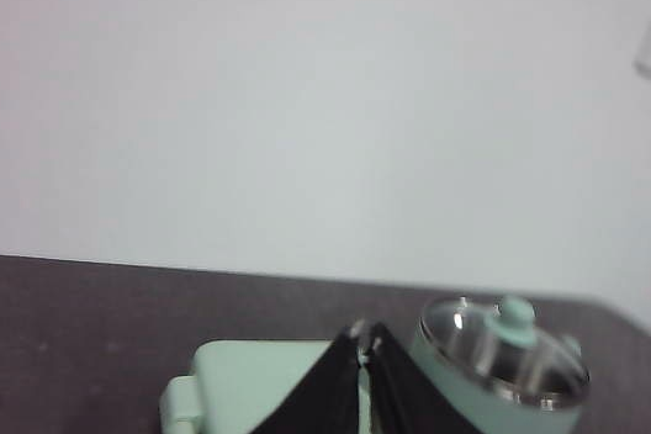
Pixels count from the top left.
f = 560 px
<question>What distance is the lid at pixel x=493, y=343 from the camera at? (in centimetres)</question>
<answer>Approximately 50.2cm.</answer>
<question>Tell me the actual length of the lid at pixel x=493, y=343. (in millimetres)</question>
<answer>Looks like 154mm.</answer>
